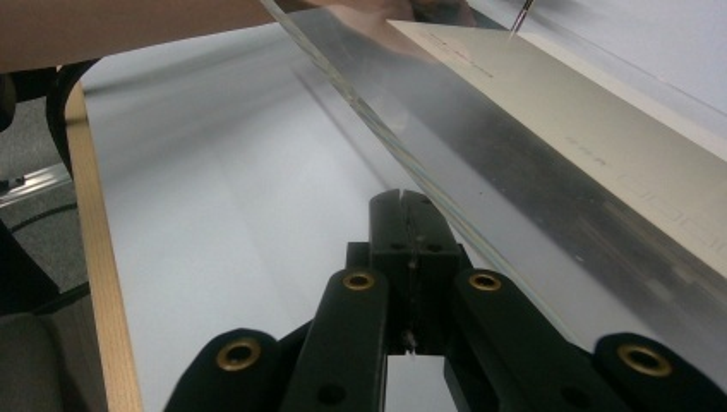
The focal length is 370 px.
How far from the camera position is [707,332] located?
0.151 meters

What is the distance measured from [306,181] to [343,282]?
143 millimetres

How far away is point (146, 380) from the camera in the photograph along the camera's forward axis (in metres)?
0.152

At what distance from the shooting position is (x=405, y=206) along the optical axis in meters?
0.105

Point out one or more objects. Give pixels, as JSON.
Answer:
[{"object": "sheet", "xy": [600, 129]}]

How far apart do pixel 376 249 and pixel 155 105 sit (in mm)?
245

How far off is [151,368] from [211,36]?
26.3 cm

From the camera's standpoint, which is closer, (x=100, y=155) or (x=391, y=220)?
(x=391, y=220)

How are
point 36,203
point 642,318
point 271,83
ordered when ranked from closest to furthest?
point 642,318
point 271,83
point 36,203

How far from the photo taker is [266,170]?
218mm

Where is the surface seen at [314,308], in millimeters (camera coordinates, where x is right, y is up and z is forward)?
(-22, -46, 167)

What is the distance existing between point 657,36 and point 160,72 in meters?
0.377

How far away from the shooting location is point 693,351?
0.462ft

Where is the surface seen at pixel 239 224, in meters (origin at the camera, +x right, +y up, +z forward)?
(-0.065, -0.010, 0.196)

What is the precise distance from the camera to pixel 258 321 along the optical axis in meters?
0.164

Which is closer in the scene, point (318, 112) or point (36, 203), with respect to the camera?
point (318, 112)

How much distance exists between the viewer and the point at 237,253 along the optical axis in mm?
186

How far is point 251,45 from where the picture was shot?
30.0 cm
